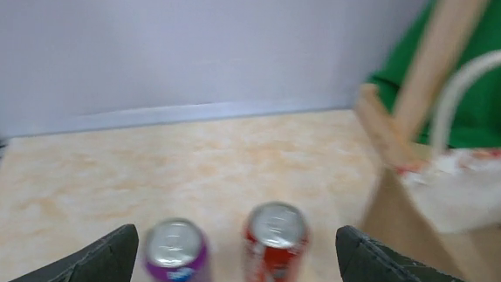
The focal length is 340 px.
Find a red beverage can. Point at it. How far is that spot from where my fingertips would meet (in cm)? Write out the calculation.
Where the fingertips would meet: pixel (237, 234), depth ≈ 14.9 cm
Red beverage can: pixel (276, 234), depth ≈ 31.9 cm
Ahead = object depth - fingertip depth = 31.9 - 14.9 = 17.0 cm
Right of the fingertips ≈ 3.8 cm
Down from the fingertips ≈ 2.1 cm
Total distance = √(ahead² + right² + down²) = √(17.0² + 3.8² + 2.1²) = 17.5 cm
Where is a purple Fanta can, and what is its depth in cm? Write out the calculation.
Position in the image: (176, 251)
Opposite edges: (147, 269), (209, 261)
Size in the image = √((209 - 147)² + (269 - 261)²) = 63 px
Actual size ≈ 5.8 cm
Depth = focal length × actual size / size in the image = 340 × 5.8 / 63 = 31.3 cm
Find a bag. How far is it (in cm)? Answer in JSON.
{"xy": [438, 209], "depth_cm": 38.1}
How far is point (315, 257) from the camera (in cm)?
42.9
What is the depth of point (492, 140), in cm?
50.7
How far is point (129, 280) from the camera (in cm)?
14.1
